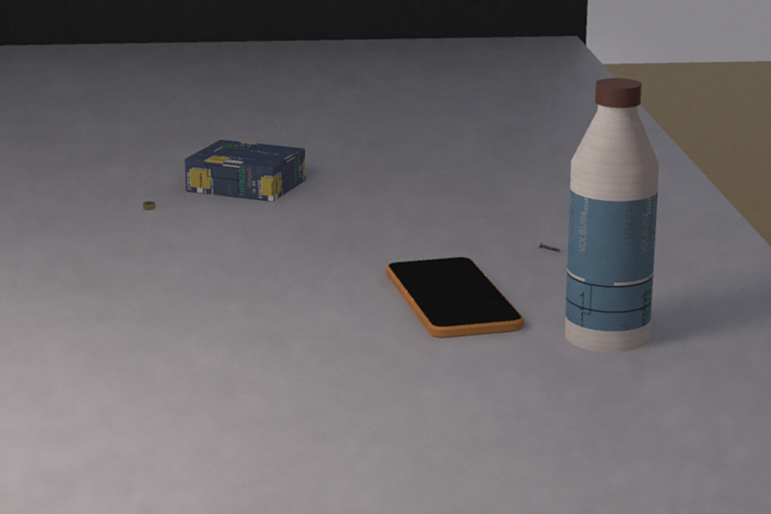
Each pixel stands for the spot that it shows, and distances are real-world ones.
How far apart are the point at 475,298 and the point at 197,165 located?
1.206 ft

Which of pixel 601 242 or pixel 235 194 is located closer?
pixel 601 242

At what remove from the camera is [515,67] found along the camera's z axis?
6.454ft

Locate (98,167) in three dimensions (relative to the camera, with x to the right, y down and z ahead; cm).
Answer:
(-26.7, -8.3, 156.8)

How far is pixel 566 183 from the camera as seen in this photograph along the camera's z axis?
151.8 centimetres

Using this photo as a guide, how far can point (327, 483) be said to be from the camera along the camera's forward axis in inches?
37.64

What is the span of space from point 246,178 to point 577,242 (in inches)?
16.66

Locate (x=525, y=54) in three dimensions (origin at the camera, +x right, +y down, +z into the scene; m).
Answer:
(0.169, -0.245, 2.034)

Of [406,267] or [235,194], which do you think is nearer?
[406,267]

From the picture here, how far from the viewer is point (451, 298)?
1.22m

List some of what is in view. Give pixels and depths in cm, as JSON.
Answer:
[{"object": "bottle", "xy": [612, 226], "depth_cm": 111.2}]

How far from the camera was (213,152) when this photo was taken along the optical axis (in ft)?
4.93

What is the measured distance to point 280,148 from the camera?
1515mm

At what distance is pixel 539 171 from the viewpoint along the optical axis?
1.55 metres

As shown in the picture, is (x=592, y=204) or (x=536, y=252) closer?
(x=592, y=204)

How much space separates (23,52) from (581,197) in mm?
1106

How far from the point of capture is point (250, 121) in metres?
1.73

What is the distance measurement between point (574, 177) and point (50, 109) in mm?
817
